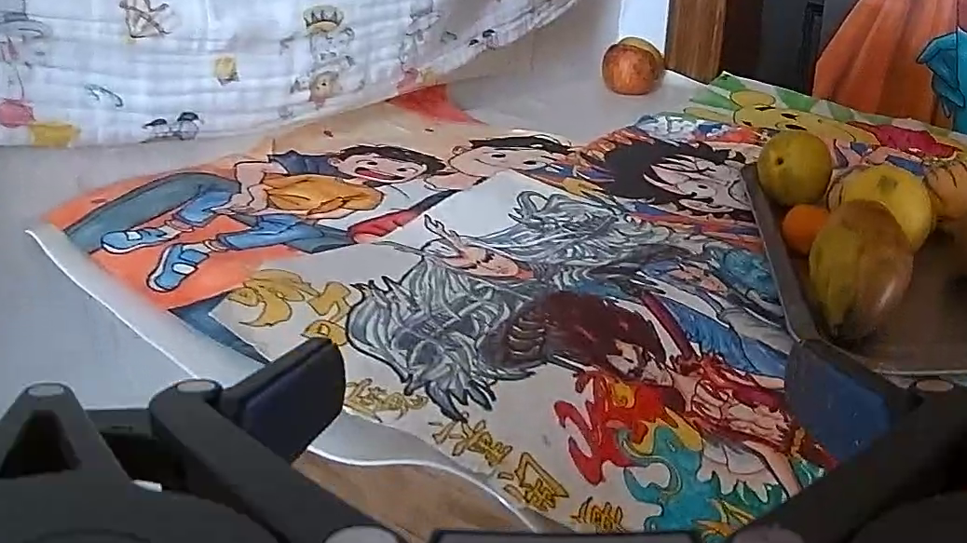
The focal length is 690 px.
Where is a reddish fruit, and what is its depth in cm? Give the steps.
Location: (632, 64)
Edge pixels: (601, 66), (665, 66)
Apparent size = 665 - 601 = 64 px
True size ≈ 7.5 cm
Depth = focal length * true size / apparent size = 690 * 7.5 / 64 = 80.9 cm
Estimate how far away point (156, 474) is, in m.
0.079
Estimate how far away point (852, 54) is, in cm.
98.6
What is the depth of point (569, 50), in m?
0.806
